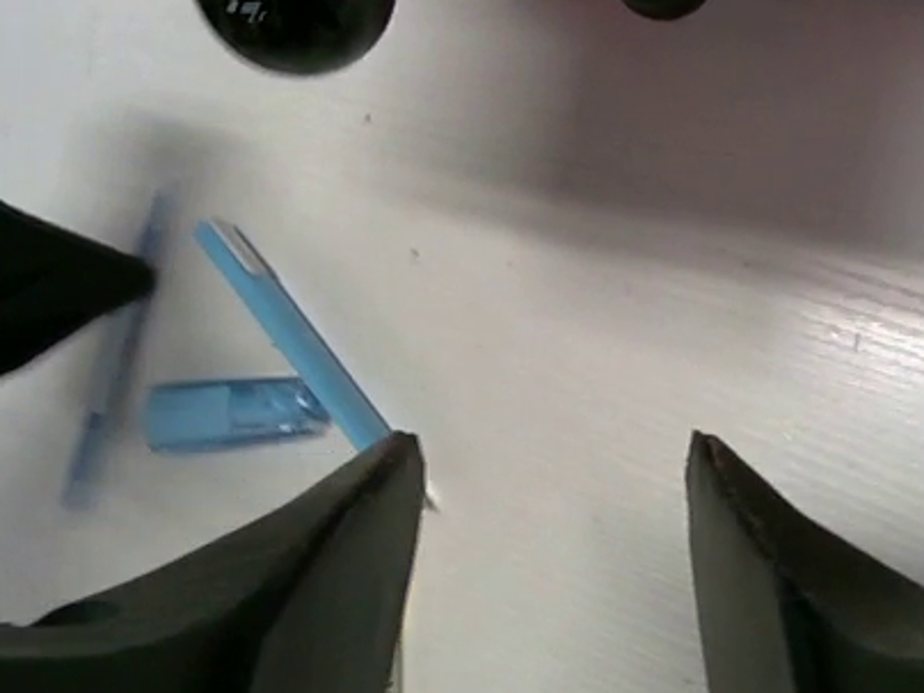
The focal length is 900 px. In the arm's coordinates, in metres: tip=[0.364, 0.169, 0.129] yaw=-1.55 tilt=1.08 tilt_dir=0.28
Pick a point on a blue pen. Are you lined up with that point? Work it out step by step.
Blue pen: pixel (124, 330)
Where the gripper would land if it went straight down: (745, 466)
Error right in the picture ≈ -0.264 m
Error up in the picture ≈ 0.057 m
Picture right, in the arm's axes = (cos(yaw), sin(yaw)) = (cos(-1.55), sin(-1.55)) = (0.021, -1.000)
Picture up, in the arm's axes = (-sin(yaw), cos(yaw)) = (1.000, 0.021)
Move = error right × picture right + error up × picture up = -0.264 × (0.021, -1.000) + 0.057 × (1.000, 0.021) = (0.051, 0.265) m
New position = tip + move = (0.364, 0.169) + (0.051, 0.265) = (0.415, 0.434) m
Distance to move = √(0.051² + 0.265²) = 0.270 m
Lined up (within 0.02 m)? 0.270 ≥ 0.02, so no
